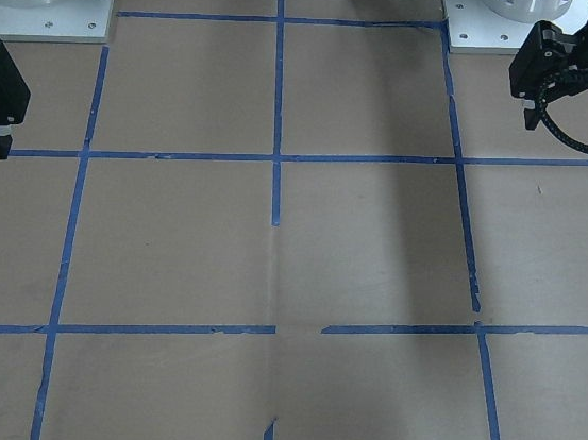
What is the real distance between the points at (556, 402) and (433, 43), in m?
0.539
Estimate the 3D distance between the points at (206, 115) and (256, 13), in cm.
20.0
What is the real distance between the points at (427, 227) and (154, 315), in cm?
35.0
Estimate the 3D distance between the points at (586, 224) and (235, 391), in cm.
48.5
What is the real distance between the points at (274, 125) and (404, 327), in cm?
32.7
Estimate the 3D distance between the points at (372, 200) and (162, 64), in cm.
36.0
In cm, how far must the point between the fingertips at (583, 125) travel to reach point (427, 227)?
33.7
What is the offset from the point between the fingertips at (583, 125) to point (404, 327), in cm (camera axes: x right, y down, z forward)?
-12.7, 20.5, 24.1
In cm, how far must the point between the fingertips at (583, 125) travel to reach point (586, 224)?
35.3
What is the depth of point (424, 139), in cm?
99.4
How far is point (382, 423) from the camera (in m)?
0.805
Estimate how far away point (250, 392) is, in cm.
81.6
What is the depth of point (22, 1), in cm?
105.4
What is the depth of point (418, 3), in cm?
112.5
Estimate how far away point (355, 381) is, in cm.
82.8
